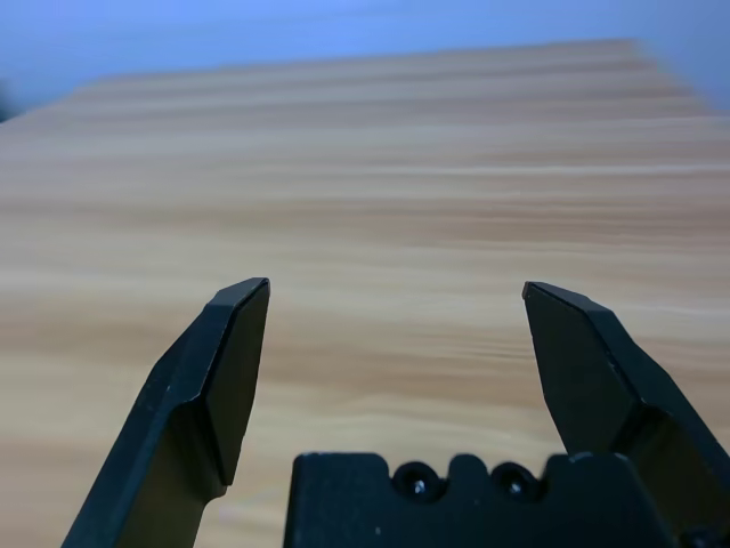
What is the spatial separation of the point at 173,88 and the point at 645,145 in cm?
71.1

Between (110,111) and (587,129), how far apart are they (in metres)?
0.745

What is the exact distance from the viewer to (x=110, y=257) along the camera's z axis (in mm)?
439

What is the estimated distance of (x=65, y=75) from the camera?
863mm

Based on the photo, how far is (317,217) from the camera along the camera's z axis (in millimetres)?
433

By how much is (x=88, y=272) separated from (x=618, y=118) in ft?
1.850

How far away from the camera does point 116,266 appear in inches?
16.70

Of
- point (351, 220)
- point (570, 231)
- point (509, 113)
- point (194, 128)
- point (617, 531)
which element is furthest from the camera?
point (194, 128)

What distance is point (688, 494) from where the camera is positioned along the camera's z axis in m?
0.072

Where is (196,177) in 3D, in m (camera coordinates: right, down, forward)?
(-0.196, -0.117, 0.543)

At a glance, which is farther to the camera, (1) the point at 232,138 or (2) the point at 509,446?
(1) the point at 232,138

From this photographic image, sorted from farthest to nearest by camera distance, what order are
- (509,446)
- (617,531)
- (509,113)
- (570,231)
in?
(509,113) > (570,231) > (509,446) > (617,531)

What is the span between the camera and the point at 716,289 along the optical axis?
0.276 meters

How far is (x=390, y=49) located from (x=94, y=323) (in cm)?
56.5

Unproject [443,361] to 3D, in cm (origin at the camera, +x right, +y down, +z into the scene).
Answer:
(5.1, 5.2, 26.8)

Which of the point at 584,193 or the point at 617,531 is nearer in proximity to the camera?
the point at 617,531

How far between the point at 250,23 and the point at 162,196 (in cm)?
35.9

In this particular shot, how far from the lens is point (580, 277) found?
303 millimetres

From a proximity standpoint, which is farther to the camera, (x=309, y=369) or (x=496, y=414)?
(x=309, y=369)

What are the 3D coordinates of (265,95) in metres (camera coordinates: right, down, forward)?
(-0.143, -0.275, 0.689)

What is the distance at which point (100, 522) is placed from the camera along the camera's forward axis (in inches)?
2.37

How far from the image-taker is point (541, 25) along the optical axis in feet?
1.994

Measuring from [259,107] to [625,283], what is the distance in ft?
1.824
